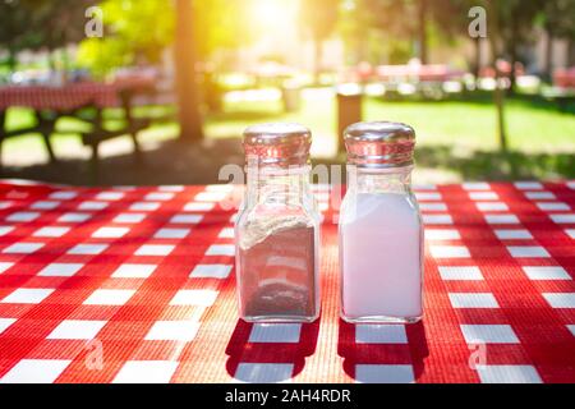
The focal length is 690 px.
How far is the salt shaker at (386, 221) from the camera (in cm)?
35.3
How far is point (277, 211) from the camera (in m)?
0.356
